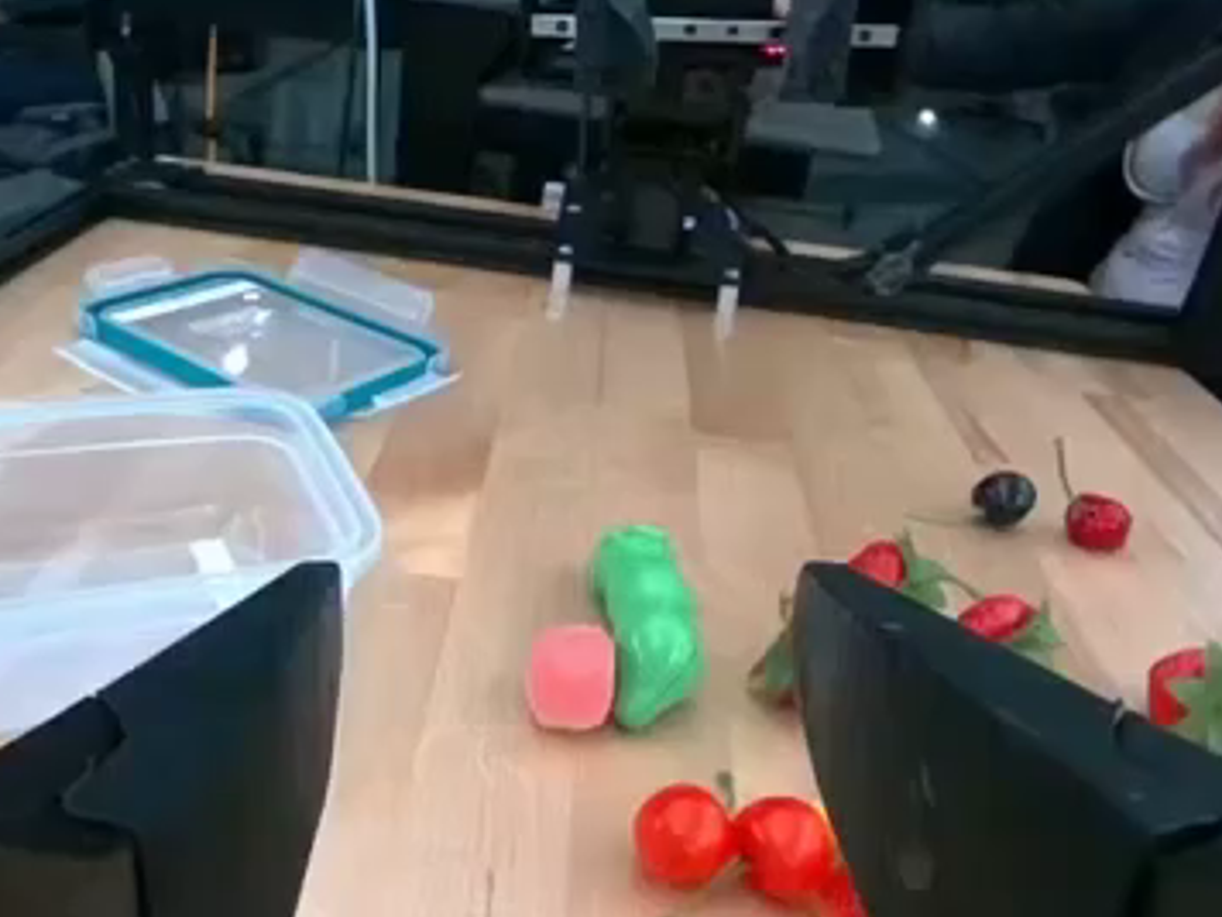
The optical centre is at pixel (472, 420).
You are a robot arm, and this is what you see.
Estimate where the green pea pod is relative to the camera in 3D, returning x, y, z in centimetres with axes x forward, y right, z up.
(35.3, 5.6, -6.0)
